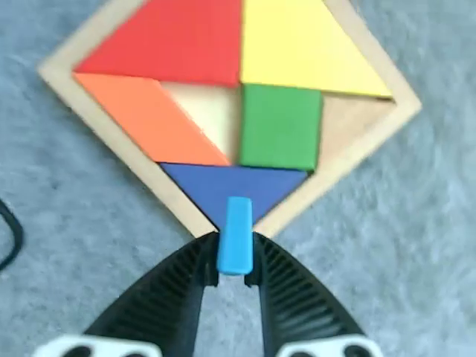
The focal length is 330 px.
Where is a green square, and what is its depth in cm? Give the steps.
Location: (280, 126)
Opposite edges: (276, 167), (283, 86)
Apparent span = √((283 - 276)² + (167 - 86)²) = 81 px
True span ≈ 3.6 cm
Distance from the camera = focal length × true span / apparent span = 330 × 3.6 / 81 = 14.7 cm
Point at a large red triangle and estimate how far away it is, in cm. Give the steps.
Location: (171, 41)
Opposite edges: (106, 38), (240, 43)
Apparent span = √((240 - 106)² + (43 - 38)²) = 134 px
True span ≈ 5.5 cm
Distance from the camera = focal length × true span / apparent span = 330 × 5.5 / 134 = 13.5 cm
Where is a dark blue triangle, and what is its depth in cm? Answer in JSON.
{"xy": [230, 182], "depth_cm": 15.3}
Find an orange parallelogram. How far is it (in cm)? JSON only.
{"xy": [144, 120], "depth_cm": 14.5}
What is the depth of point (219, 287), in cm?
16.6
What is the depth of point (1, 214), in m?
0.153
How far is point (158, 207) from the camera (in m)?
0.159
